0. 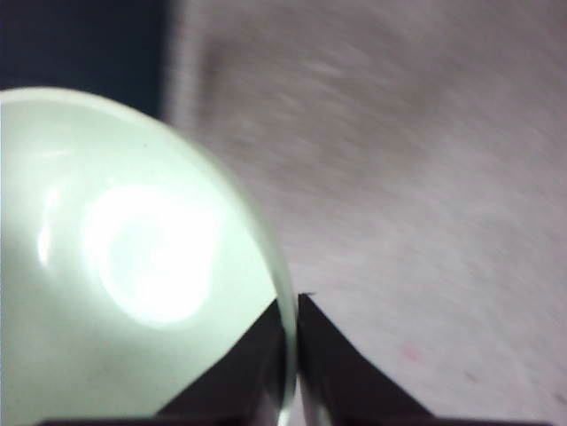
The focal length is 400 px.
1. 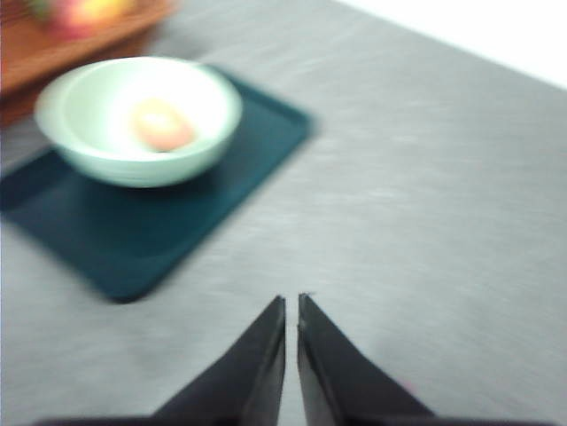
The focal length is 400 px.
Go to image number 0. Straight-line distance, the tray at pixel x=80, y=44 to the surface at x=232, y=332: 20.2 centimeters.
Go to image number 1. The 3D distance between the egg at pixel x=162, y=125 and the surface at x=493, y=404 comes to 31.9 centimeters.
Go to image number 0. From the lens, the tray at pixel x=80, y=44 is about 24.1 centimeters away.
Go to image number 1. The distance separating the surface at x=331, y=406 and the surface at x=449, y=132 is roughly 45.2 centimeters.
